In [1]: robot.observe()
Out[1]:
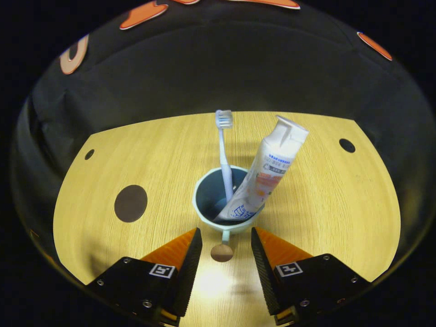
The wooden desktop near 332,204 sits 20.8 cm from the camera.
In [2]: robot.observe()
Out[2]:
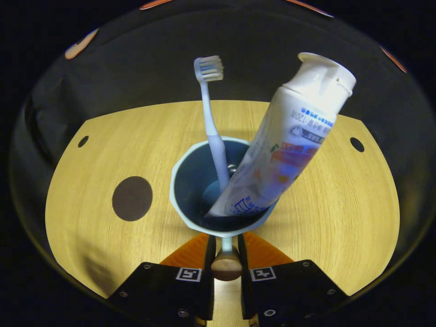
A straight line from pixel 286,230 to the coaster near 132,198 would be 25.7 cm long.
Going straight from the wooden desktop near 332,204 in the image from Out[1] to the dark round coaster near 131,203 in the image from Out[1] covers 41.3 cm.
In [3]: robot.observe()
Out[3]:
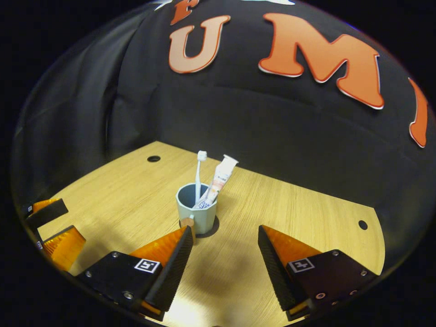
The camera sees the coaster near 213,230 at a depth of 31.5 cm.
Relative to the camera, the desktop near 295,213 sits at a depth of 37.0 cm.
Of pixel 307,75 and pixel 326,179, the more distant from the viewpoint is pixel 326,179.
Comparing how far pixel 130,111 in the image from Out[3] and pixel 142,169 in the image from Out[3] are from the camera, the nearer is pixel 142,169 in the image from Out[3].
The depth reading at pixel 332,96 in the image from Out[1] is 26.6 cm.
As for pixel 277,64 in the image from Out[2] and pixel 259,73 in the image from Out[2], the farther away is pixel 259,73 in the image from Out[2].
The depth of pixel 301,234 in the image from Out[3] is 30.0 cm.
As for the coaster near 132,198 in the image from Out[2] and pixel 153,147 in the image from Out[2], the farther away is pixel 153,147 in the image from Out[2].
